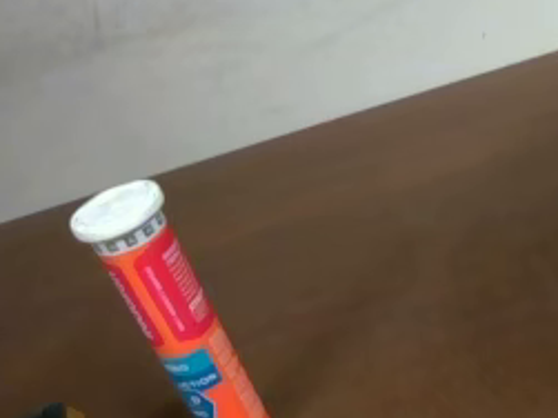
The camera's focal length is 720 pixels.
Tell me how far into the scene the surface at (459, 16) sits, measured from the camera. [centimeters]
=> 59.0 centimeters.
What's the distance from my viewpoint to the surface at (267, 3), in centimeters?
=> 59.2 centimeters.
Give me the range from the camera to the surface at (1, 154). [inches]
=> 26.2 inches.
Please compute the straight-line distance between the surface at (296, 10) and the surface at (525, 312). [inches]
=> 13.5 inches.
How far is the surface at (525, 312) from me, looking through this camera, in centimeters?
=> 34.8 centimeters.
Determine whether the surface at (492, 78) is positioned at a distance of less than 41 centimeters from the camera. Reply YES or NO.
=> NO.
